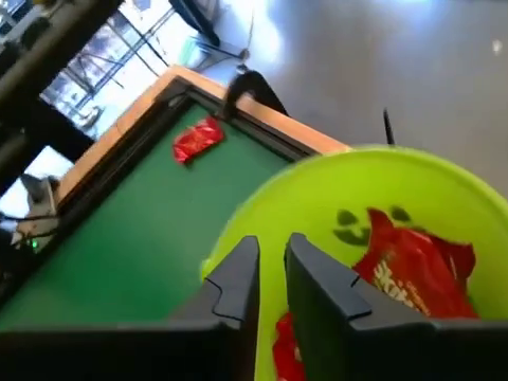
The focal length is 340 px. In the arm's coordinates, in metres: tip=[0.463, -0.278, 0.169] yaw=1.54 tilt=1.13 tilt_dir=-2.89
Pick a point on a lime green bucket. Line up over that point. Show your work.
Lime green bucket: pixel (312, 201)
Where the gripper would land: (399, 368)
Error right in the picture ≈ -0.008 m
Error up in the picture ≈ 0.076 m
Picture right, in the arm's axes = (cos(yaw), sin(yaw)) = (cos(1.54), sin(1.54)) = (0.031, 1.000)
Picture up, in the arm's axes = (-sin(yaw), cos(yaw)) = (-1.000, 0.031)
Move = error right × picture right + error up × picture up = -0.008 × (0.031, 1.000) + 0.076 × (-1.000, 0.031) = (-0.076, -0.006) m
Target = tip + move = (0.463, -0.278) + (-0.076, -0.006) = (0.387, -0.284) m
Distance to move = √((-0.076)² + (-0.006)²) = 0.076 m
Lined up before moving (within 0.02 m)? 0.076 ≥ 0.02, so no
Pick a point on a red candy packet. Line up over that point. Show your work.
Red candy packet: pixel (418, 266)
Where the gripper would land: (399, 368)
Error right in the picture ≈ 0.035 m
Error up in the picture ≈ 0.030 m
Picture right, in the arm's axes = (cos(yaw), sin(yaw)) = (cos(1.54), sin(1.54)) = (0.031, 1.000)
Picture up, in the arm's axes = (-sin(yaw), cos(yaw)) = (-1.000, 0.031)
Move = error right × picture right + error up × picture up = 0.035 × (0.031, 1.000) + 0.030 × (-1.000, 0.031) = (-0.029, 0.036) m
Target = tip + move = (0.463, -0.278) + (-0.029, 0.036) = (0.434, -0.242) m
Distance to move = √((-0.029)² + 0.036²) = 0.046 m
Lined up before moving (within 0.02 m)? 0.046 ≥ 0.02, so no
